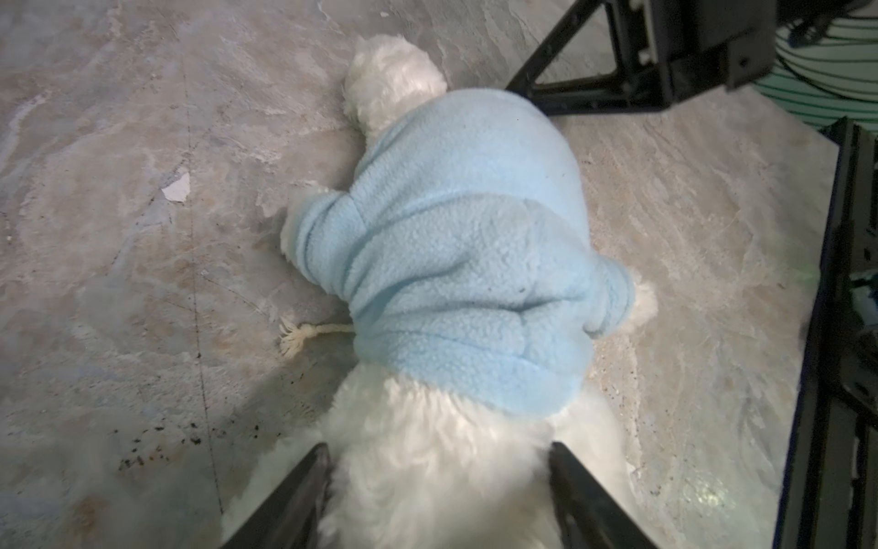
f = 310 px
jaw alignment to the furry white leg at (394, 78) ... left by 2 cm, up by 11 cm
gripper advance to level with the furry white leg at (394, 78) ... 15 cm
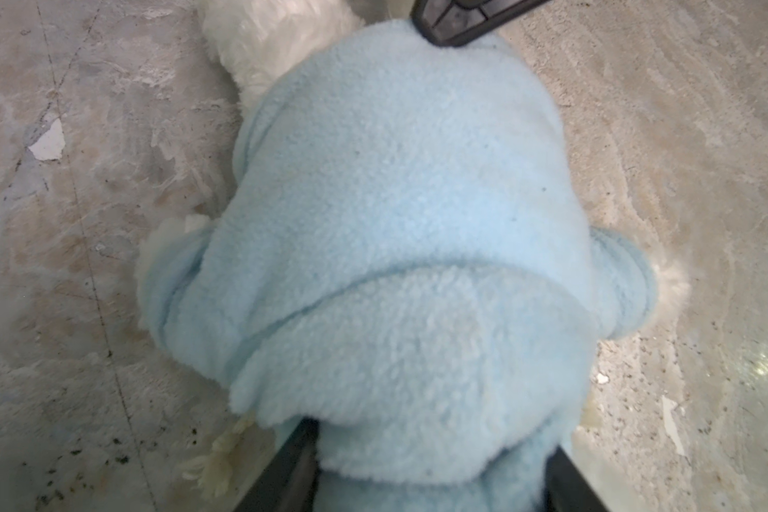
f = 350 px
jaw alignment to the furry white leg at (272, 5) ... left by 5 cm, up by 10 cm
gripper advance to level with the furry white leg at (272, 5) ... 9 cm
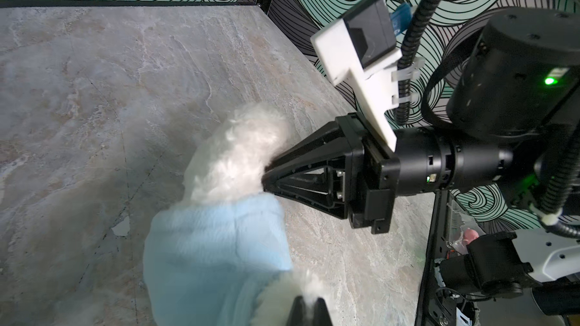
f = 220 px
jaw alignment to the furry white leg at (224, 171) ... left by 5 cm, up by 3 cm
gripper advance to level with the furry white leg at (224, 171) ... 8 cm
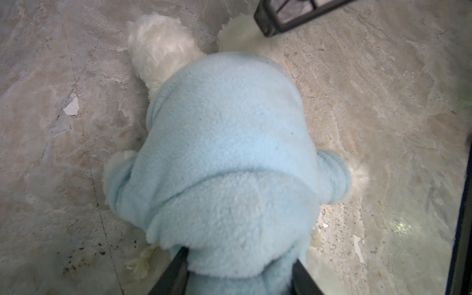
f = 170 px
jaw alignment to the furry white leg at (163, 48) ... left by 5 cm, up by 10 cm
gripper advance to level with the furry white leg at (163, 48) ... 9 cm
